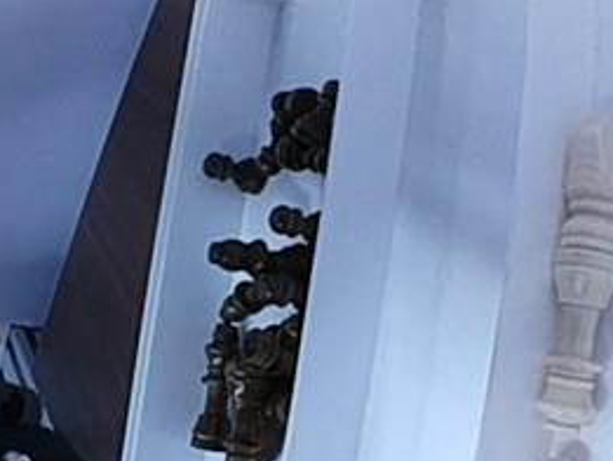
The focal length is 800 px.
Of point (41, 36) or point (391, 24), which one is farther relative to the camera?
point (41, 36)

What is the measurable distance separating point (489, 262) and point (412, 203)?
0.04m

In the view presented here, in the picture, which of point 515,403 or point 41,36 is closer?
point 515,403

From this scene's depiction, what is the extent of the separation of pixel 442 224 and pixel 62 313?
1.177 feet

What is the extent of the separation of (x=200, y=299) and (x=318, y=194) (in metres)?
0.07

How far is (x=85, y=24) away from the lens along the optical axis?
536 mm

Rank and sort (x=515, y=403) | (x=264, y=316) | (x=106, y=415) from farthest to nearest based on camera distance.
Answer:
(x=106, y=415), (x=264, y=316), (x=515, y=403)

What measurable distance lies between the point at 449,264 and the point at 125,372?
244 millimetres

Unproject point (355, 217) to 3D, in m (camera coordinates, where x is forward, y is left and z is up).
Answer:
(0.276, -0.017, 0.004)

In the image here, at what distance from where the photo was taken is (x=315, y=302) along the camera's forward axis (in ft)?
0.87

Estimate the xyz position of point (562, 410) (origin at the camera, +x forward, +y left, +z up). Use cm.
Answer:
(19.7, -6.7, -4.5)

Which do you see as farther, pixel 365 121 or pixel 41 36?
pixel 41 36

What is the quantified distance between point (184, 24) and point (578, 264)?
1.094ft

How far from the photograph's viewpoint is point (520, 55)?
9.93 inches

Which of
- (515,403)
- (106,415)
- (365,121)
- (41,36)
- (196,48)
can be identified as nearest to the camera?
(515,403)

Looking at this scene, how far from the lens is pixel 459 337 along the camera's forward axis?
0.25m

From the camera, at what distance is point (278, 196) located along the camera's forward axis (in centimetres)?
33.6

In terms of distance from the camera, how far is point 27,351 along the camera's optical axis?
0.60 metres

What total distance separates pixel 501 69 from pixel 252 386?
14.4 centimetres

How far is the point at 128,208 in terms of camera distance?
48.2 centimetres

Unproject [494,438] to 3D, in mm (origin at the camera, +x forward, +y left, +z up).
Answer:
(197, -49, -52)

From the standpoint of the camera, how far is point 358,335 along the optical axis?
273 millimetres

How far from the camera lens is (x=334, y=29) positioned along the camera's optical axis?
1.094 feet
